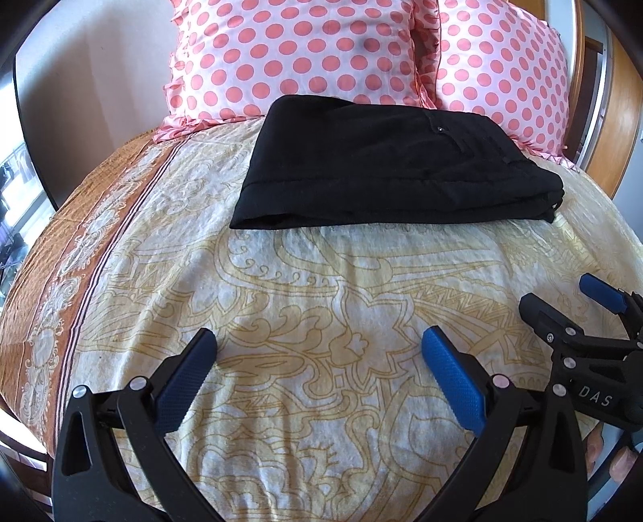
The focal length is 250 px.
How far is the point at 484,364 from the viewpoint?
9.9 cm

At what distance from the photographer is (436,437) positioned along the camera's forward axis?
0.262 feet

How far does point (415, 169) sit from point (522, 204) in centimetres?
10.4

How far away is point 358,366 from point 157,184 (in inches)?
10.64

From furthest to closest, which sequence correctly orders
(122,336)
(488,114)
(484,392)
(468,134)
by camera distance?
(488,114), (468,134), (122,336), (484,392)

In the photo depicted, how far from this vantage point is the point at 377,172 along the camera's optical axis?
0.162m

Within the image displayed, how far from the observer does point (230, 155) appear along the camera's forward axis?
24.7 cm

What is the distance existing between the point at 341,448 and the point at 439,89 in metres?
0.531

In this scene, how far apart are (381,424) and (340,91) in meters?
0.409

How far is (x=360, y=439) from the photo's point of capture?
8.3 cm

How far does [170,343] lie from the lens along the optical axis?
0.109m

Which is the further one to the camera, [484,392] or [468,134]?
[468,134]

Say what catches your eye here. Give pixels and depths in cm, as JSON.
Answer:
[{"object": "yellow patterned bedspread", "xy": [322, 281], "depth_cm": 13.6}]

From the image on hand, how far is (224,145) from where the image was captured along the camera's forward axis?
10.40 inches

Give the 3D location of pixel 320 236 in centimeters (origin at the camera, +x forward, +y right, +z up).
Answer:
(16.0, -0.1, 1.7)

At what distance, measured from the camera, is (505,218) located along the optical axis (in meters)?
0.165

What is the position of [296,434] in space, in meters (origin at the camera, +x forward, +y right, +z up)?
(0.085, -0.010, -0.072)

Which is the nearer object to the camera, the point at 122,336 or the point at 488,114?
the point at 122,336
